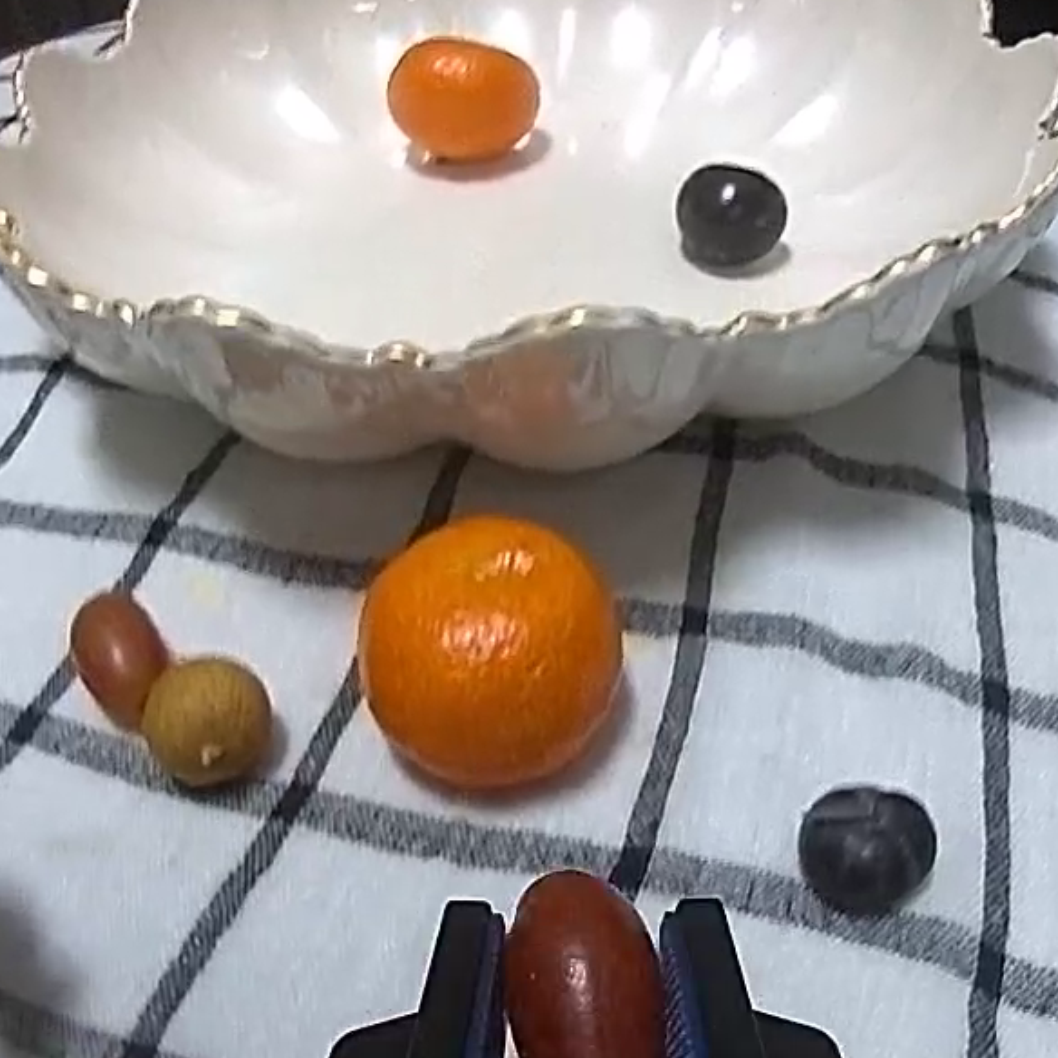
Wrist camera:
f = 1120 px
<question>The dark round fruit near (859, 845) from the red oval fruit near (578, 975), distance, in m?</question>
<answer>0.072 m</answer>
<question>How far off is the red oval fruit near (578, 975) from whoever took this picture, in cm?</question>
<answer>11.2 cm</answer>
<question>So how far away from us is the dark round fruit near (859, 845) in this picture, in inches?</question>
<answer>6.7 in</answer>
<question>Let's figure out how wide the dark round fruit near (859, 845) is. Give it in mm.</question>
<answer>22 mm</answer>
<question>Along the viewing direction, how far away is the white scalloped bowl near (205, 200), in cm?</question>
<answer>30.7 cm</answer>
